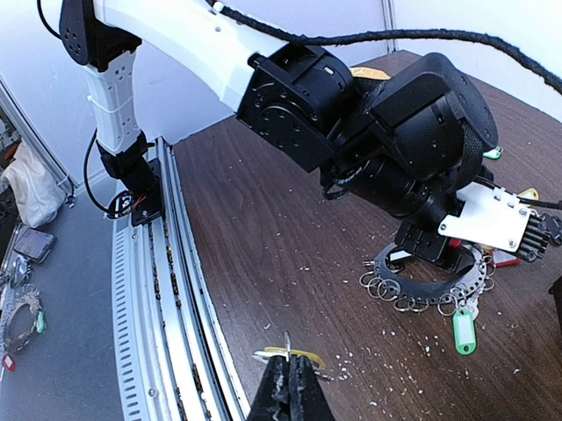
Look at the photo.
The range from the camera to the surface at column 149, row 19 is 19 cm.
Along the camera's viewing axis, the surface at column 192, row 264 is 40 cm out.
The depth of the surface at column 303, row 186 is 45 cm.
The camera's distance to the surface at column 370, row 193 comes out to 22 cm.
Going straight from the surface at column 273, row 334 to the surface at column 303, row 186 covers 23 cm.
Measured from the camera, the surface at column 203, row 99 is 70 cm away.
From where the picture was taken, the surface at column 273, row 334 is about 31 cm away.
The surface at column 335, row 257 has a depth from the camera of 36 cm.
